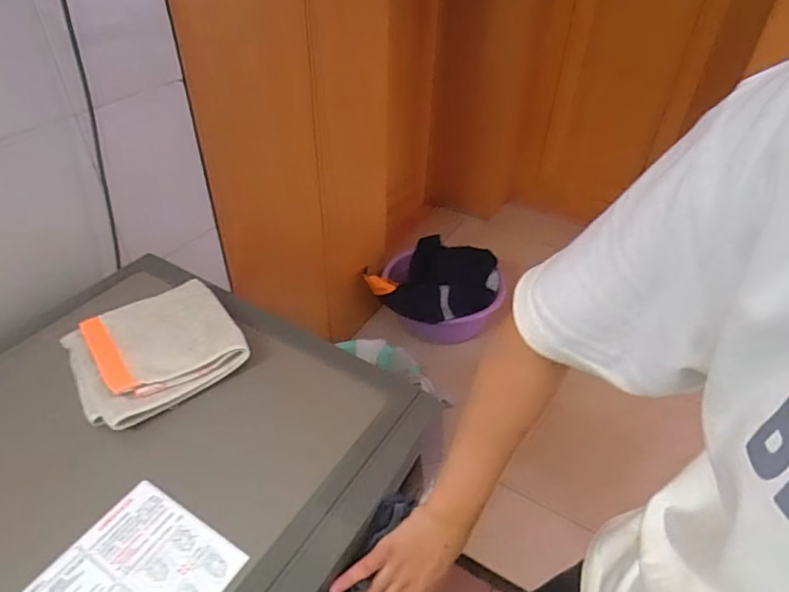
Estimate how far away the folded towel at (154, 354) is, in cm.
66.4
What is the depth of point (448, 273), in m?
1.681
